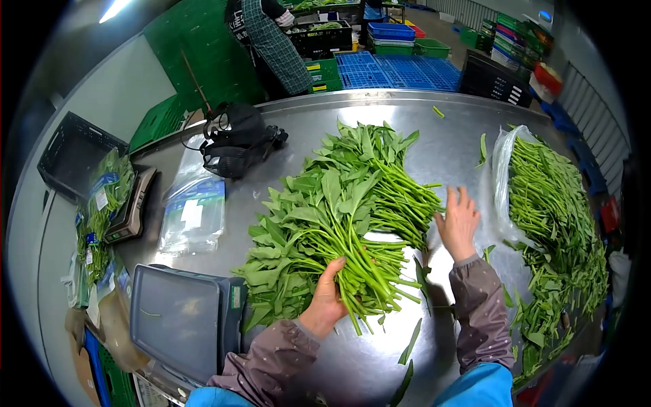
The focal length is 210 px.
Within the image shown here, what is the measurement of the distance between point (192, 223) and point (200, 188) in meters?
0.121

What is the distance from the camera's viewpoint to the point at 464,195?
0.344 metres

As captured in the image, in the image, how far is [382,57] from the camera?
1.980m

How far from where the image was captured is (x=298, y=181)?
48.9 centimetres

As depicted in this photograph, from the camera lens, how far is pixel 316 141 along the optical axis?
2.104ft

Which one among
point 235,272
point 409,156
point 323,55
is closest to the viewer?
point 235,272

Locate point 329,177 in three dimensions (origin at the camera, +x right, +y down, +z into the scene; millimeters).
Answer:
(20, -61, 412)

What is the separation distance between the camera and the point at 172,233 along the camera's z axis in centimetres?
57.2

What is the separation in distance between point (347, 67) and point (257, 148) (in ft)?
6.593

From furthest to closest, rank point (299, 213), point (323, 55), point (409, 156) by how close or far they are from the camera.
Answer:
point (323, 55) > point (409, 156) > point (299, 213)

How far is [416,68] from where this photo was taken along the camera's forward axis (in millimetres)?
1861

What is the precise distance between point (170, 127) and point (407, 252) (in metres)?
1.555

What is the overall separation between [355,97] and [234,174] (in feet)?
1.721

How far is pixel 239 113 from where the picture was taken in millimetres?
673

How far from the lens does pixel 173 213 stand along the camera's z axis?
0.607m

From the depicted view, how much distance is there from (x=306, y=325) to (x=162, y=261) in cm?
53.5

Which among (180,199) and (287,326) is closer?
(287,326)

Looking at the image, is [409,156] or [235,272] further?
[409,156]

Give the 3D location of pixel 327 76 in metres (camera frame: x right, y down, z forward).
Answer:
(0.071, -1.067, 1.436)

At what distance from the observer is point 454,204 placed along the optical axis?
1.106 feet

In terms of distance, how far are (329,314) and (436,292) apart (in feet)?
0.888

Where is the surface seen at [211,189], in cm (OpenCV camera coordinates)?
(-35.0, -6.1, 60.8)
